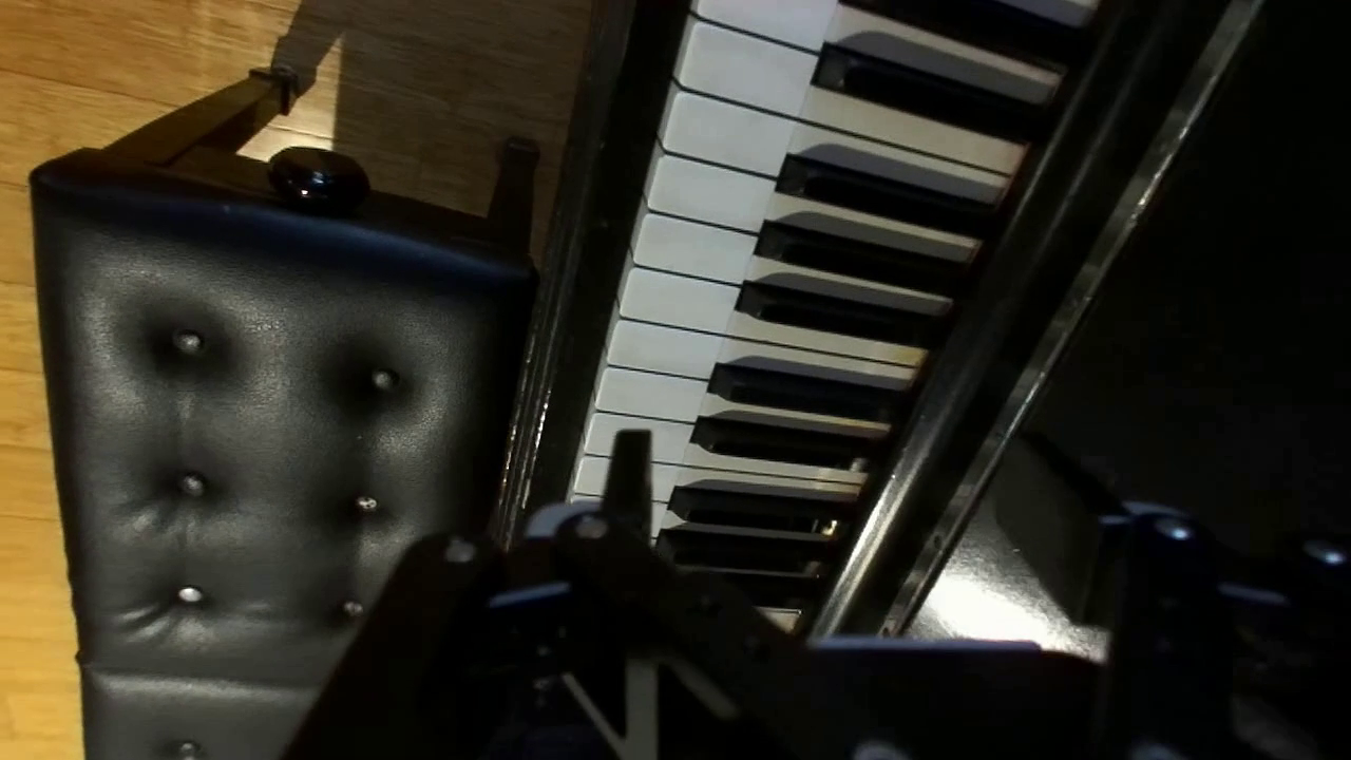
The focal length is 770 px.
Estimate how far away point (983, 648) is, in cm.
9.6
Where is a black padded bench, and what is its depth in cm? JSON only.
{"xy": [284, 423], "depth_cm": 64.4}
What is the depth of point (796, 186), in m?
0.30
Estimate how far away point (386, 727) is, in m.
0.08
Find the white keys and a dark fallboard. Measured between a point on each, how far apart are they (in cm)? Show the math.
White keys: pixel (686, 253), depth: about 31.3 cm
Dark fallboard: pixel (1160, 349), depth: about 27.3 cm
Gap across the image: about 17.1 cm
Depth gap = 31.3 - 27.3 = 4.0 cm
Straight-line distance = sqrt(gap across the image^2 + depth gap^2) = sqrt(17.1^2 + 4.0^2) = 17.6 cm
